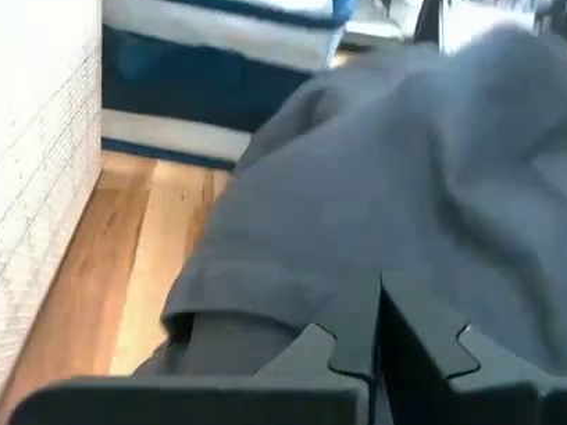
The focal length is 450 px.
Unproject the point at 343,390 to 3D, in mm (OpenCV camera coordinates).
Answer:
(5, 14, 34)

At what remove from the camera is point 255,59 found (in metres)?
0.31

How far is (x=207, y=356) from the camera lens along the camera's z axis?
131mm

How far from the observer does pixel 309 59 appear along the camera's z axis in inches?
12.12

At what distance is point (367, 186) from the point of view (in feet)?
0.54

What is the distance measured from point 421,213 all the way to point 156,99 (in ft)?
0.81

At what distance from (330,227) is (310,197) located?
0.043 feet

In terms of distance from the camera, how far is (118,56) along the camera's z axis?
0.32m

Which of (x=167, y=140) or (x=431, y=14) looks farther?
(x=431, y=14)

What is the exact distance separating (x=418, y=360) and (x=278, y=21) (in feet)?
0.87

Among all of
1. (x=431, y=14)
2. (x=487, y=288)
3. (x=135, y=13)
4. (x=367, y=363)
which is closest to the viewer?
(x=367, y=363)

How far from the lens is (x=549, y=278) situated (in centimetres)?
14.6

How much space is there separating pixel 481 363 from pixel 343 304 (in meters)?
0.03

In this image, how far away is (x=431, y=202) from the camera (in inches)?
6.55

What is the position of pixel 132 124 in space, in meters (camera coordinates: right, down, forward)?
(-0.115, -0.068, 0.364)

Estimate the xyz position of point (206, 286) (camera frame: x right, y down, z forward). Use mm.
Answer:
(-23, 22, 140)

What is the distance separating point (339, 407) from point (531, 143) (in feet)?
0.64

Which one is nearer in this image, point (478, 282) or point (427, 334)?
point (427, 334)

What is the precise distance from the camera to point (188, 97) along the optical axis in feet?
1.12

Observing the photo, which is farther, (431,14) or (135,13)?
(431,14)

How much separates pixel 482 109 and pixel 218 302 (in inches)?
5.40

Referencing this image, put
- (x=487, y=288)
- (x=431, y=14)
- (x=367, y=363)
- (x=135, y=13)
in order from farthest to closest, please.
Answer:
(x=431, y=14) > (x=135, y=13) > (x=487, y=288) > (x=367, y=363)

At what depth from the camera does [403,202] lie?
16.4 centimetres
